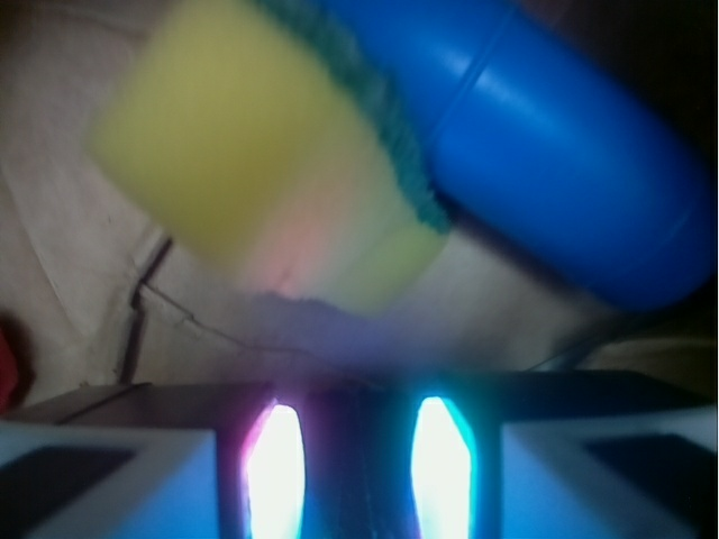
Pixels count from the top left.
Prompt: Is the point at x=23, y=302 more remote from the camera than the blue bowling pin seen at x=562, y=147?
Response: yes

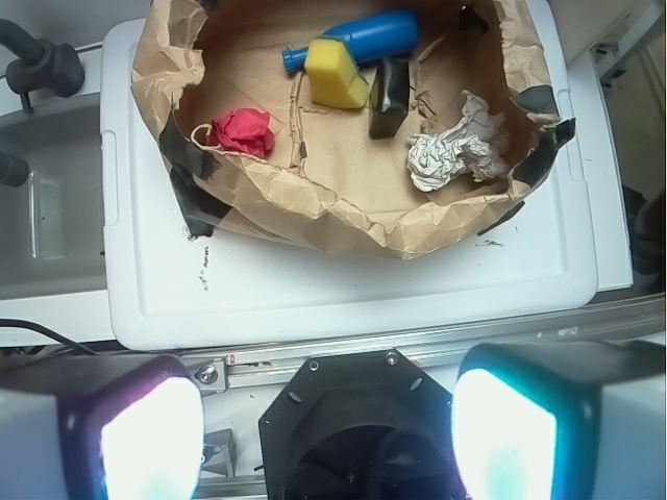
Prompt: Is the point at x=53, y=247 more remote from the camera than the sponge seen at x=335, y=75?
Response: yes

